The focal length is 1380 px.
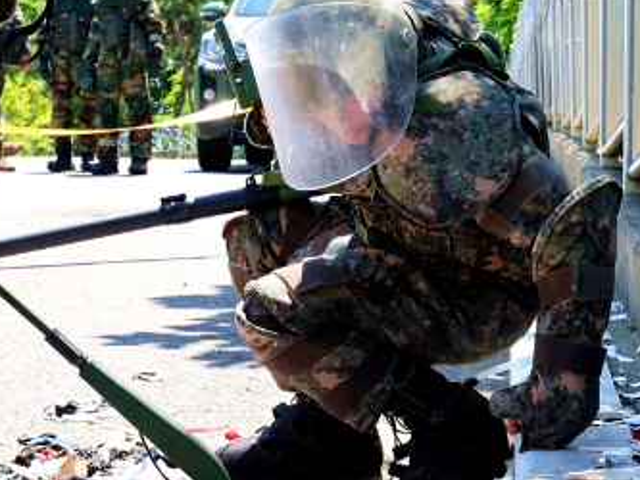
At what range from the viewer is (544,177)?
306cm

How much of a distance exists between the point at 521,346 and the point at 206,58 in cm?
875

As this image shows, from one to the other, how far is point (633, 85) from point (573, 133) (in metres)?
3.51

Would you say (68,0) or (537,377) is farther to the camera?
(68,0)

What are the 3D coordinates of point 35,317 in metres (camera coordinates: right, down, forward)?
(-0.60, 0.16, 2.88)

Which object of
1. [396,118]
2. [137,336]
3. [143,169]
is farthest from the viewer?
[143,169]

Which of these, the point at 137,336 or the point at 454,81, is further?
the point at 137,336

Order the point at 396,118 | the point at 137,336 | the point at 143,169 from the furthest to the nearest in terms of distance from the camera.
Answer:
the point at 143,169
the point at 137,336
the point at 396,118

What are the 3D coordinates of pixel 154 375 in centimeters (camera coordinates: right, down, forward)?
(-57, 47, 472)

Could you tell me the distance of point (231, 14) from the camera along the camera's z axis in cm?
1233

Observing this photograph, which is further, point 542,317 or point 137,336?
point 137,336

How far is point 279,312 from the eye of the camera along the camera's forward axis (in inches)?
126

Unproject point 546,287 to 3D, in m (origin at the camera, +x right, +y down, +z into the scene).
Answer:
(0.50, 0.11, 3.09)

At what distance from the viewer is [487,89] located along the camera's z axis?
3109 millimetres

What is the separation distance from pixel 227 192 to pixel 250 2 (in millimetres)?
9016

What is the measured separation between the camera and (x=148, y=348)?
5223 millimetres

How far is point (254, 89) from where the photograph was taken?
3.37 meters

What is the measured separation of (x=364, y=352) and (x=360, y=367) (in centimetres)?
4

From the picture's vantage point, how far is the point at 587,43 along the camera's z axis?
26.8 feet

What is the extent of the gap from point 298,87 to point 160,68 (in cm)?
1114

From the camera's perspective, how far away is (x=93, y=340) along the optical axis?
5.38 metres

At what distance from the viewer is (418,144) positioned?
3.07m

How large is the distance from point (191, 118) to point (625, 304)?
6.65ft
